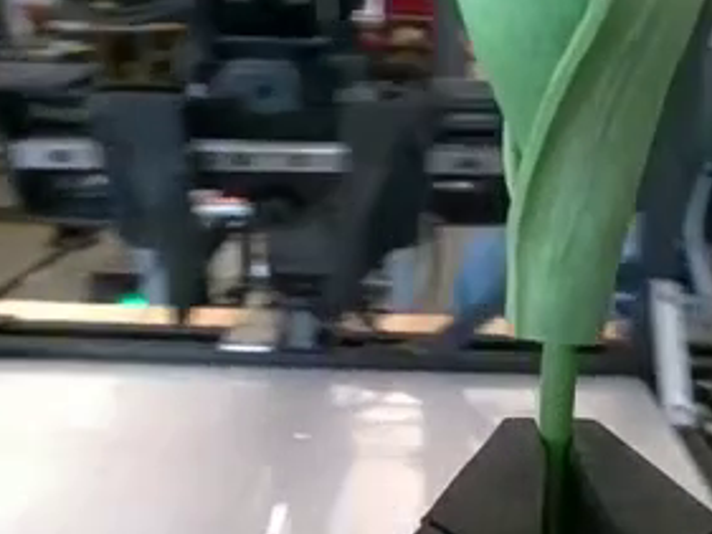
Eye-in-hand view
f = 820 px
| farther item, the spot at (652, 358) vs the spot at (609, 180) | the spot at (652, 358) |
| direct distance the spot at (178, 64)–the spot at (662, 403) | 62.1 cm |
| depth reading for the spot at (188, 183) | 28.9 cm |
| the spot at (178, 64) vs the spot at (662, 403) farther | the spot at (662, 403) |
| depth at the spot at (257, 36) | 29.0 cm |
| sensor-to-spot at (358, 492) distance | 63.6 cm |
